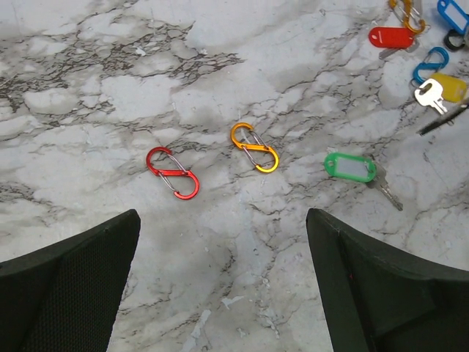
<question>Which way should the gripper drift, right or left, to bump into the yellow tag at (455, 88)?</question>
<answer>right</answer>
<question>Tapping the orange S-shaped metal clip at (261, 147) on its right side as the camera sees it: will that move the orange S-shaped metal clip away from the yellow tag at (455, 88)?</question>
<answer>yes</answer>
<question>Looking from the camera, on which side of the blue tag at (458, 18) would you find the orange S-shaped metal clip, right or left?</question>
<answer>left</answer>
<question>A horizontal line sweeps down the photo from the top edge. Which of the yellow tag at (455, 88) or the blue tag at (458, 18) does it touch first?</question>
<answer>the blue tag</answer>
